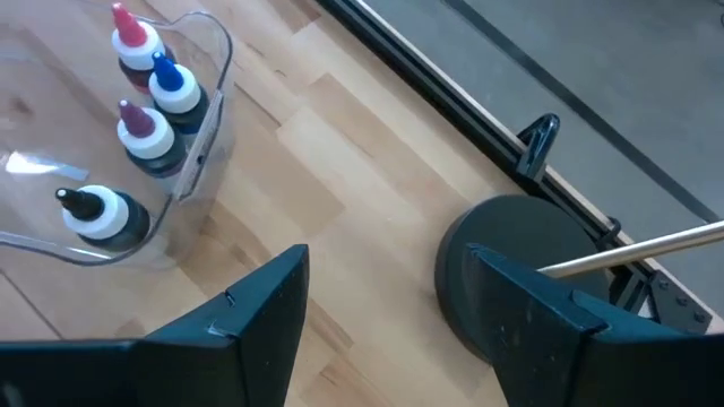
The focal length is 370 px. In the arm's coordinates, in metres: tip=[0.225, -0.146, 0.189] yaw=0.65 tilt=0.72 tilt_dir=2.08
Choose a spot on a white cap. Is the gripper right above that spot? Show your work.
White cap: pixel (102, 227)
Going straight down, the gripper lands at: (342, 310)
Offset right in the image ≈ -0.137 m
Offset up in the image ≈ 0.033 m
Image right, in the arm's axes = (cos(yaw), sin(yaw)) = (cos(0.65), sin(0.65)) = (0.796, 0.605)
Image up, in the arm's axes = (-sin(yaw), cos(yaw)) = (-0.605, 0.796)
Move = offset right · image right + offset up · image up = -0.137 · (0.796, 0.605) + 0.033 · (-0.605, 0.796) = (-0.129, -0.057) m
New position = tip + move = (0.225, -0.146) + (-0.129, -0.057) = (0.096, -0.203) m
Distance to move = √((-0.129)² + (-0.057)²) = 0.141 m
Lined up (within 0.02 m)? 0.141 ≥ 0.02, so no
